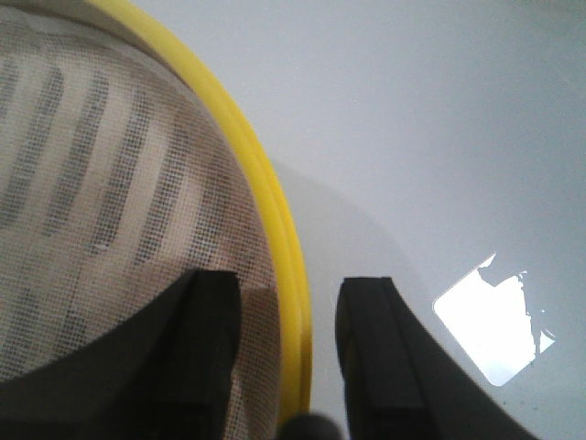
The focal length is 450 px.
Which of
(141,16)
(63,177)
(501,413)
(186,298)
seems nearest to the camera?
(501,413)

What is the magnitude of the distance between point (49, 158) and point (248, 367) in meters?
0.096

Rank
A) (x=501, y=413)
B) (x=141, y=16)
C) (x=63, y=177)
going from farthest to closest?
1. (x=63, y=177)
2. (x=141, y=16)
3. (x=501, y=413)

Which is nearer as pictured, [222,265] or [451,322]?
[222,265]

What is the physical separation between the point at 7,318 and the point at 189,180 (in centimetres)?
7.2

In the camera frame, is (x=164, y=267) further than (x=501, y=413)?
Yes

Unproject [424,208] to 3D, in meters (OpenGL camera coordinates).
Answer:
(0.067, -0.005, -0.231)

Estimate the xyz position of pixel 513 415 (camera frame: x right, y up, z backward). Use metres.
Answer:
(0.105, -0.103, -0.216)

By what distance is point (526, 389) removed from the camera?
0.714 feet

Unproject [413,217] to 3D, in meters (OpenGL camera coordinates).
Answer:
(0.061, -0.009, -0.231)

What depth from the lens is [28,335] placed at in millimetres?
142

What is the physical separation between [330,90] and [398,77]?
37mm

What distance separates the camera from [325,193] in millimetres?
233

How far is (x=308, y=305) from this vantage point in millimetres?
115

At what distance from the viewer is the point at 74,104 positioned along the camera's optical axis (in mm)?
156

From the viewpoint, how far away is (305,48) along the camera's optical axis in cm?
24.5

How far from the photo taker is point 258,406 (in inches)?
5.31

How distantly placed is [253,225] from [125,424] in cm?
7.6

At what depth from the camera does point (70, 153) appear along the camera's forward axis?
153 millimetres

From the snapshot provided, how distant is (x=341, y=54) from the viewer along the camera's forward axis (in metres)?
0.244

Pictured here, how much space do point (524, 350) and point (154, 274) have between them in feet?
0.594

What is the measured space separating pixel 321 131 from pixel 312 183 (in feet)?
0.094

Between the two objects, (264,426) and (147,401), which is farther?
(264,426)
